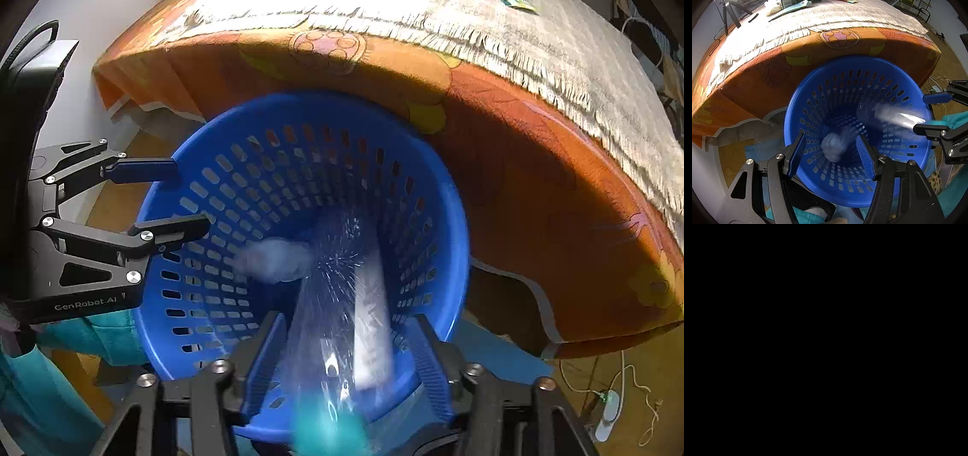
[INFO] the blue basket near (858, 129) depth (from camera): 36.3 centimeters
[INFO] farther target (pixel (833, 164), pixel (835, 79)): pixel (833, 164)
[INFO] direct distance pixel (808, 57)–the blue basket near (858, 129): 29.9 centimeters
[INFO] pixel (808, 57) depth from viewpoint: 13.7 centimeters
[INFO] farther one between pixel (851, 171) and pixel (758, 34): pixel (851, 171)
